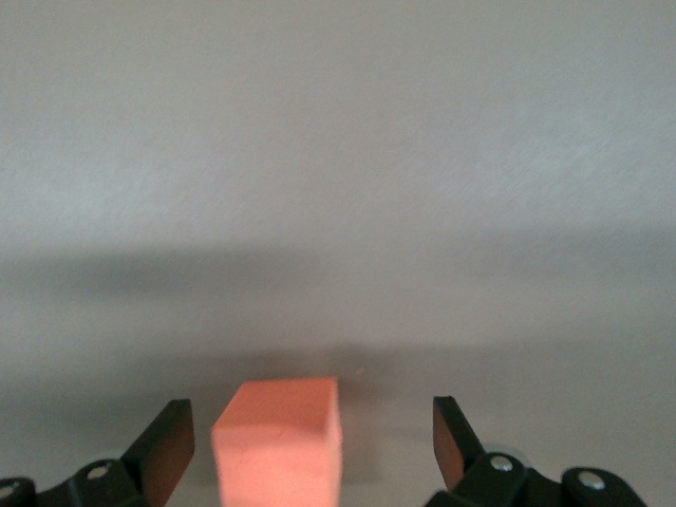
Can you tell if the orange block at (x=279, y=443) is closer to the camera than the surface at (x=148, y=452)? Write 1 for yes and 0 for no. 0
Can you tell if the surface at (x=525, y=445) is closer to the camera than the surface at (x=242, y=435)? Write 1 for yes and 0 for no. 0
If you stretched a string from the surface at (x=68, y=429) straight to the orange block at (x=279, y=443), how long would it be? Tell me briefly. About 0.169 metres.
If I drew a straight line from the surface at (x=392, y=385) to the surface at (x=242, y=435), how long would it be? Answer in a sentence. The distance is about 0.100 metres.
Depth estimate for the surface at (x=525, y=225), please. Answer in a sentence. The depth is 0.246 metres.
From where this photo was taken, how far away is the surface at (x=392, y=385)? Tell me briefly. Approximately 0.259 metres.
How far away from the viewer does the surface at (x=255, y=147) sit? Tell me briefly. Depth: 0.245 metres.
